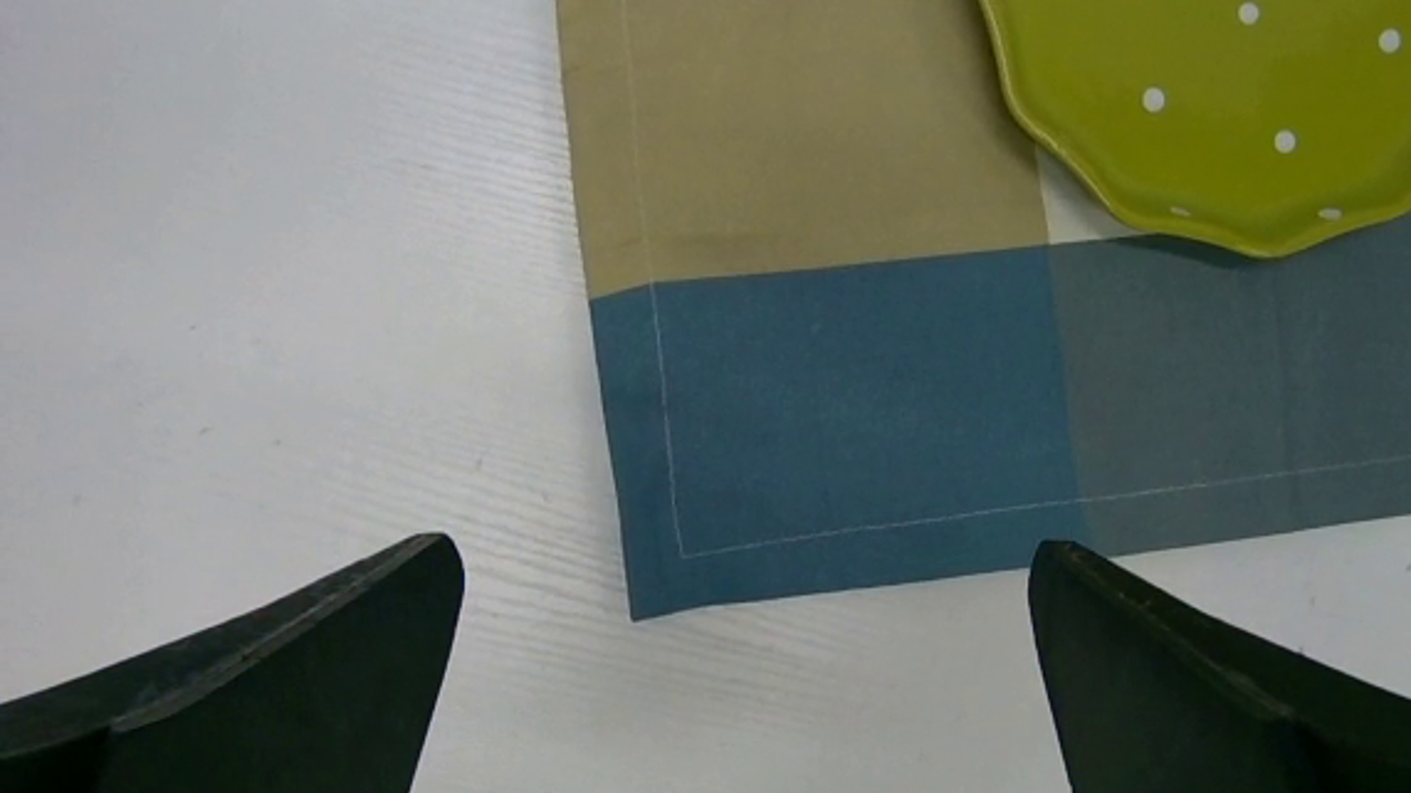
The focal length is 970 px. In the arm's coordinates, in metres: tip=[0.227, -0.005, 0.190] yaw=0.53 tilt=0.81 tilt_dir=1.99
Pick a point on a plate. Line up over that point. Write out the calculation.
Plate: pixel (1261, 23)
Where the gripper would land: (702, 454)
Error right in the image ≈ 0.185 m
Error up in the image ≈ 0.145 m
Image right, in the arm's axes = (cos(yaw), sin(yaw)) = (cos(0.53), sin(0.53)) = (0.863, 0.506)
Image up, in the arm's axes = (-sin(yaw), cos(yaw)) = (-0.506, 0.863)
Move = error right × image right + error up × image up = 0.185 × (0.863, 0.506) + 0.145 × (-0.506, 0.863) = (0.086, 0.219) m
Target = tip + move = (0.227, -0.005) + (0.086, 0.219) = (0.313, 0.214) m
Distance to move = √(0.086² + 0.219²) = 0.235 m
Lined up before moving (within 0.02 m)? 0.235 ≥ 0.02, so no
